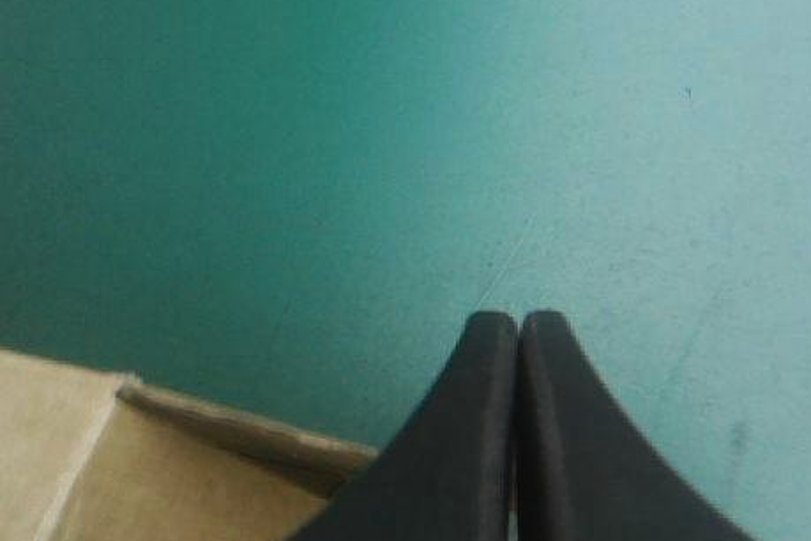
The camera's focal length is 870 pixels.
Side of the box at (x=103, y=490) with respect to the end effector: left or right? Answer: Left.
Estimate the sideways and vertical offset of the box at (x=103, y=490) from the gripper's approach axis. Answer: 0.162 m to the left and 0.179 m down.
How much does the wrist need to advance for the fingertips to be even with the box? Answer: 0.175 m.
